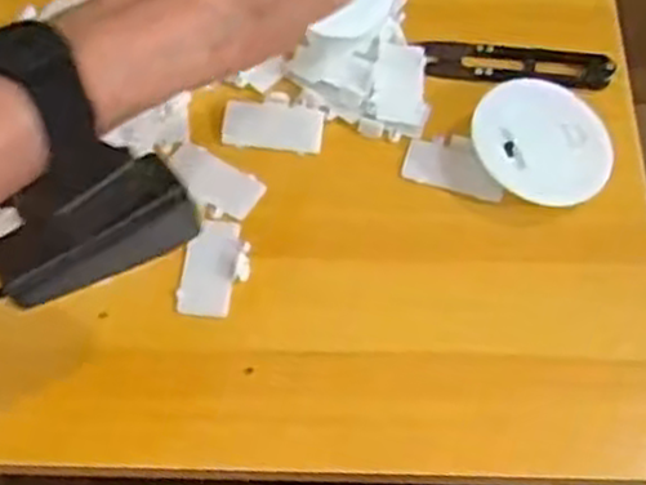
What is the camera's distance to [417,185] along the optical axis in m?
0.441

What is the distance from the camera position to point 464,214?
0.433 m

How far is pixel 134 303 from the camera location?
40.3 centimetres

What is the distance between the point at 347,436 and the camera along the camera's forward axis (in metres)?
0.380

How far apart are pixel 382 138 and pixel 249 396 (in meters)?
0.145

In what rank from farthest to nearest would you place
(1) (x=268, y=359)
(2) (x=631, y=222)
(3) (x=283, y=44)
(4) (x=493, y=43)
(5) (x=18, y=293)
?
1. (4) (x=493, y=43)
2. (2) (x=631, y=222)
3. (1) (x=268, y=359)
4. (3) (x=283, y=44)
5. (5) (x=18, y=293)

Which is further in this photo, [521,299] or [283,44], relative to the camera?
[521,299]

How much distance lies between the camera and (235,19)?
0.322m

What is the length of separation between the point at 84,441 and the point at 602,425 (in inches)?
8.45

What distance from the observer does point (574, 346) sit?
0.395 metres

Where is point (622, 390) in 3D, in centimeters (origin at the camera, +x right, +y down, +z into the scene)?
(12.3, 6.1, 38.5)

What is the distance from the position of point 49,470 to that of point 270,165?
0.567ft

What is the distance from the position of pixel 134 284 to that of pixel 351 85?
144 mm

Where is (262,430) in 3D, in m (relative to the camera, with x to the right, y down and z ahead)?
(-0.026, 0.079, 0.383)

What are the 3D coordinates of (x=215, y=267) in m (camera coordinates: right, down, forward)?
(-0.049, 0.011, 0.414)

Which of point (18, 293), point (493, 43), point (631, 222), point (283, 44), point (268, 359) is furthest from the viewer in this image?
point (493, 43)

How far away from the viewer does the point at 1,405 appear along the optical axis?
379 mm

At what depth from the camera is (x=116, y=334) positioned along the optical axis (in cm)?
39.7

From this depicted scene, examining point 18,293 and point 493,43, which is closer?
point 18,293

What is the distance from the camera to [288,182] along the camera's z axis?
43.7cm

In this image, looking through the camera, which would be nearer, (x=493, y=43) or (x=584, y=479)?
(x=584, y=479)

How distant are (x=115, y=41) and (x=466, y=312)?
19.2cm

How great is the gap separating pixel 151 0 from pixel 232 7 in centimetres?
2.8
